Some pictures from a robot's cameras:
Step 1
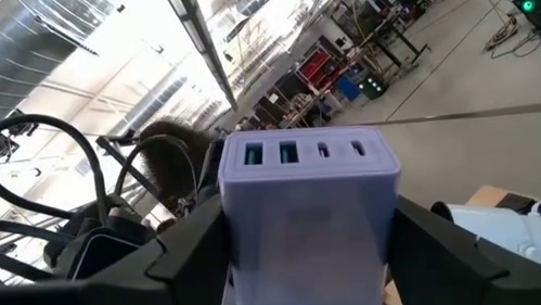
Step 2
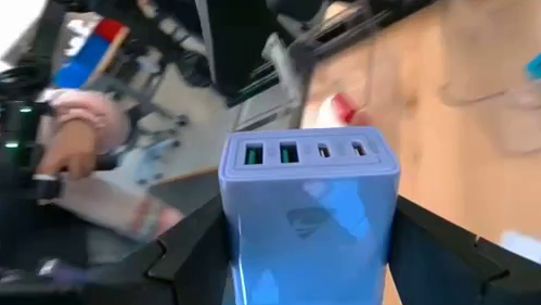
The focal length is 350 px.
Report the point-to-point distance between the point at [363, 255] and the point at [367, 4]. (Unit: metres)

0.59

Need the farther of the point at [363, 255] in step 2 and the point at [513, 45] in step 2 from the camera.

point at [513, 45] in step 2

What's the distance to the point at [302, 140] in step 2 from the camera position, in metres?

0.10

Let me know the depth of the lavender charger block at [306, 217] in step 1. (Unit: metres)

0.09

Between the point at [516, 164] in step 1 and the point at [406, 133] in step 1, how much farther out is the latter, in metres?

1.90

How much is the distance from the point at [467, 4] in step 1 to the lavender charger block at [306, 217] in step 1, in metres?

6.79

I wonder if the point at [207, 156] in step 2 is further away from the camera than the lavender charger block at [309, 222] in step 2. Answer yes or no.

Yes.

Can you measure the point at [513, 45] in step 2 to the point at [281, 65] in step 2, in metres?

0.40

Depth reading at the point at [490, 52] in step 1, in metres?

3.82

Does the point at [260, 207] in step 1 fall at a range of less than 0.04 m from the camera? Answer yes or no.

No.

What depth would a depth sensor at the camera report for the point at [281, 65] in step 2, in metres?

0.70

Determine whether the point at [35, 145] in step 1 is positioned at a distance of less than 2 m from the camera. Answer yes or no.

No.

